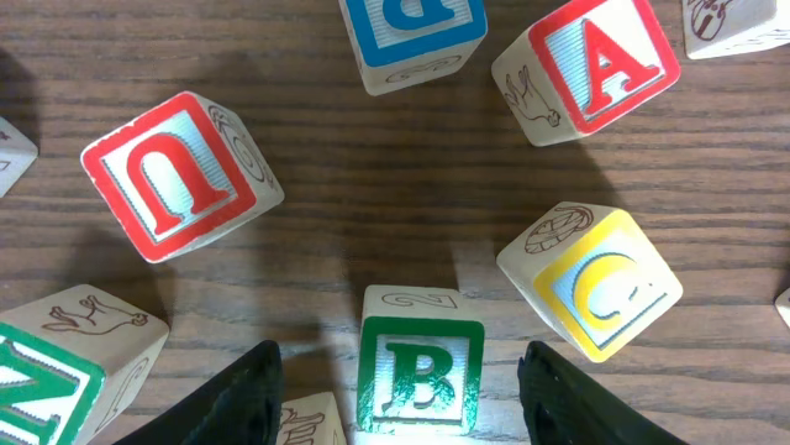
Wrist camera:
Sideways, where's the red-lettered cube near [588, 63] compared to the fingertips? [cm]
Right by 4.6 centimetres
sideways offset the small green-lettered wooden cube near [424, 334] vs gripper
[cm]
Right by 0.7 centimetres
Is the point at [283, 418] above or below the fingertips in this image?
Below
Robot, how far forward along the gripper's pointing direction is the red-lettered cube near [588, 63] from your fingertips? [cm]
3.0 centimetres
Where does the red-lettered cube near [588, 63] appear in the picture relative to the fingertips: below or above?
Above
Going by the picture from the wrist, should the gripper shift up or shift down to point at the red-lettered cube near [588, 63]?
Up
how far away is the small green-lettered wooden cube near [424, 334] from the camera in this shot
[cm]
9.7 centimetres
